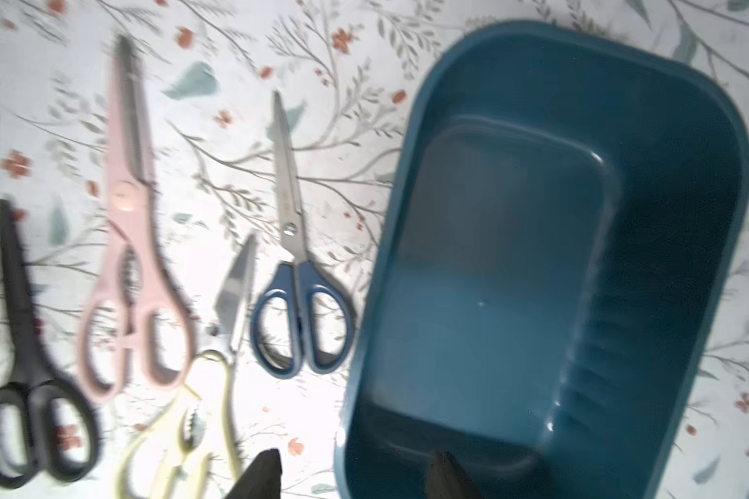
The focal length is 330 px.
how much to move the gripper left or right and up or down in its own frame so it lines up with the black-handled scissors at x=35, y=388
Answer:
217 mm to the left, 68 mm down.
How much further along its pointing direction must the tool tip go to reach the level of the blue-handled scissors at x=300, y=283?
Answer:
126 mm.
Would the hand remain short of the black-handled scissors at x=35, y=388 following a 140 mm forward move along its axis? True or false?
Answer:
False.
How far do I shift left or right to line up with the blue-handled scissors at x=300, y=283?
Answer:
39 mm to the left.
